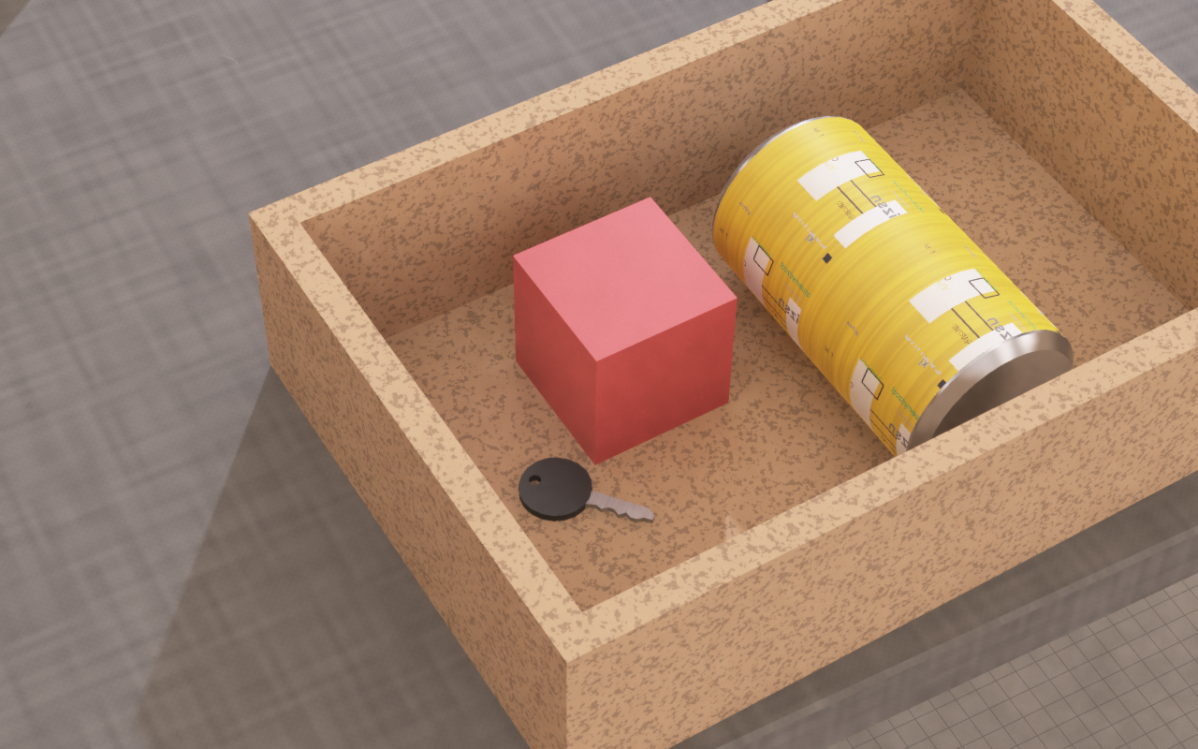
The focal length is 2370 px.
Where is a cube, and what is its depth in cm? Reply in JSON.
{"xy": [623, 329], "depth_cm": 75.4}
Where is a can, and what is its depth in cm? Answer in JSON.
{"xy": [880, 284], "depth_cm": 75.6}
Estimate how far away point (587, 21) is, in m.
0.934
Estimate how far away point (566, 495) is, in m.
0.774
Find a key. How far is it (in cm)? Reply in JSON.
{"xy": [569, 493], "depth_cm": 77.4}
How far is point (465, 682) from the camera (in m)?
0.734
